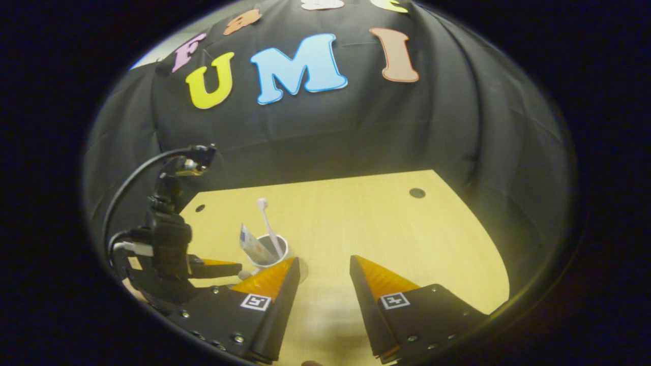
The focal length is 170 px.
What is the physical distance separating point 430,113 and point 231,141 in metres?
0.855

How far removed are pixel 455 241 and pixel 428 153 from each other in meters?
0.440

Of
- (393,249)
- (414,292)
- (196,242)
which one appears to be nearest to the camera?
(414,292)

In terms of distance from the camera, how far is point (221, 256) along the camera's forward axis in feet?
1.121

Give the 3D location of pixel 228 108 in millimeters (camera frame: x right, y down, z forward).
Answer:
(-433, -404, 551)

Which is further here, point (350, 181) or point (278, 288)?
point (350, 181)

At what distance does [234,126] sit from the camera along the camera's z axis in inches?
23.61

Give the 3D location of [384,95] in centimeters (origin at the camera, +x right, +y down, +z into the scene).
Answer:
(21.1, -37.5, 46.8)

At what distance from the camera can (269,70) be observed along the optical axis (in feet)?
1.485

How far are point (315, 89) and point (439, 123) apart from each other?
50.0cm

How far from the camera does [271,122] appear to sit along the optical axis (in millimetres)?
584

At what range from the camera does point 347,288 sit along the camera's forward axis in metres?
0.256

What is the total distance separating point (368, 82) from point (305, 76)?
0.226 m

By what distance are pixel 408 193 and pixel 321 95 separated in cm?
48.7

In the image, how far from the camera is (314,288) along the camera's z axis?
264 mm

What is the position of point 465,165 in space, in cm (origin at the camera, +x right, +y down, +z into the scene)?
(62.9, -11.2, 52.9)

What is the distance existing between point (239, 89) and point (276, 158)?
0.411 m

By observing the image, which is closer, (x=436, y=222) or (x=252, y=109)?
(x=436, y=222)

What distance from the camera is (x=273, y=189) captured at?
0.624 meters

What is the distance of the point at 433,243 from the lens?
0.304 metres

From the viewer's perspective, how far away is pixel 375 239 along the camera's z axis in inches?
14.07

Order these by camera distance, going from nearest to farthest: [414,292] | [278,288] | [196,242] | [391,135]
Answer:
[414,292]
[278,288]
[196,242]
[391,135]

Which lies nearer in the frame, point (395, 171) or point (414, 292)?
point (414, 292)
